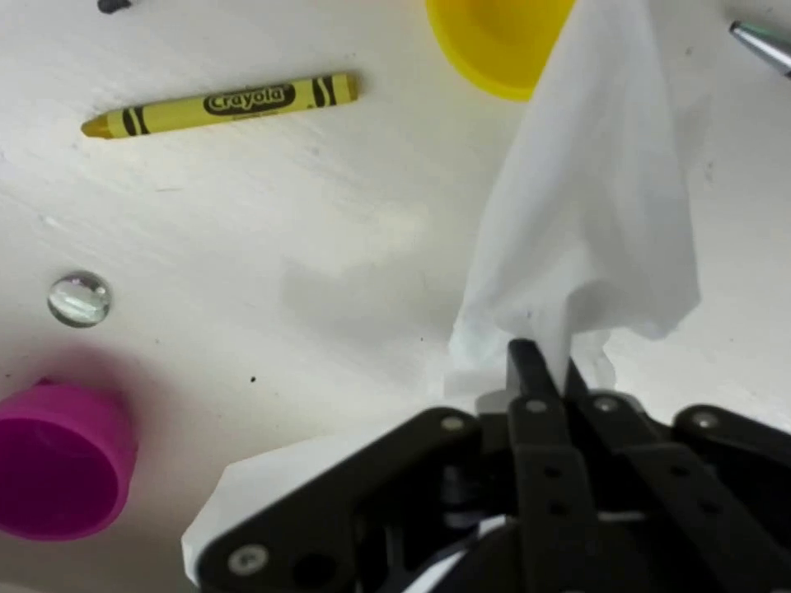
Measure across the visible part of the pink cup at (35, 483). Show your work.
Real size ~ 5.8 cm
Endpoints: (24, 538), (57, 385)
Size in pixels = sqrt((57 - 24)**2 + (538 - 385)**2) = 157 px
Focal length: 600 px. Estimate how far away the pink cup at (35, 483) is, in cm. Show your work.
Depth = focal length * real size / size in pixels = 600 * 5.8 / 157 = 22.2 cm
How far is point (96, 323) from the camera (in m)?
0.23
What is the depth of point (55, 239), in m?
0.21
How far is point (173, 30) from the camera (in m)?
0.19
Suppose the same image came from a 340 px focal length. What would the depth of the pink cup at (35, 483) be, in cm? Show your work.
Depth = focal length * real size / size in pixels = 340 * 5.8 / 157 = 12.6 cm
